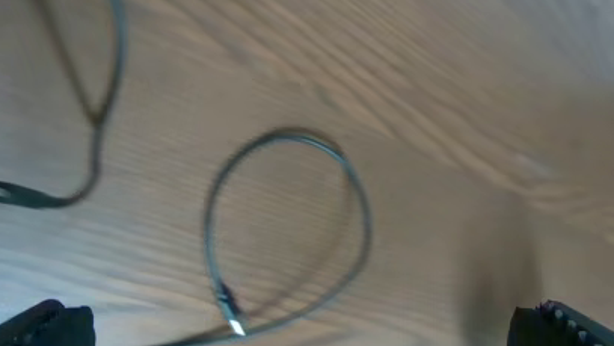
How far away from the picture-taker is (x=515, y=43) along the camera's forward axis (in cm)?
54.8

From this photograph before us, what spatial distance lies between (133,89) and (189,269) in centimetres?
13.0

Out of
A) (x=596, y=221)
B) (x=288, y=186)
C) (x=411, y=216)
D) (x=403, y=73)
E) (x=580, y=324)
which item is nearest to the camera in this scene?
(x=580, y=324)

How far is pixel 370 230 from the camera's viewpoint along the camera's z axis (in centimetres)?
44.8

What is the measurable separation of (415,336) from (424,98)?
0.240 meters

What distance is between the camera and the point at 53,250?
29.6 centimetres

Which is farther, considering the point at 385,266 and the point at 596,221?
the point at 596,221

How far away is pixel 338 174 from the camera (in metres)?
0.419

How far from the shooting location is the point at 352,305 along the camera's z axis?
0.447m

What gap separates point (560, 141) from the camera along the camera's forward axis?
2.064ft

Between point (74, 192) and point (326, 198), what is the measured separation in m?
0.197

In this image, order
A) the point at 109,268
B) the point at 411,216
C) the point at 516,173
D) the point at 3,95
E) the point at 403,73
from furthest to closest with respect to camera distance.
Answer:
1. the point at 516,173
2. the point at 411,216
3. the point at 403,73
4. the point at 109,268
5. the point at 3,95

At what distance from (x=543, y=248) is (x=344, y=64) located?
0.400 metres

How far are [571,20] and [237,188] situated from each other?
501 mm

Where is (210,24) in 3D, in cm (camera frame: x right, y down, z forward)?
(-6.7, -10.3, 33.6)

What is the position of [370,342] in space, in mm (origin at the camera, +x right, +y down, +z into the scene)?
(60, 159, 467)

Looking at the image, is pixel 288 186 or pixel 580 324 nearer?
pixel 580 324

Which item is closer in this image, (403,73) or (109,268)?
(109,268)

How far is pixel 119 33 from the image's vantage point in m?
0.302

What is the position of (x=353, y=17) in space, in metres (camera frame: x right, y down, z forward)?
(0.039, -0.131, 0.409)

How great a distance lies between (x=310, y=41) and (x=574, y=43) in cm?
42.0

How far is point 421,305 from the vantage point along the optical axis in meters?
0.504

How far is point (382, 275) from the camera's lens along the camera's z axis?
18.29 inches
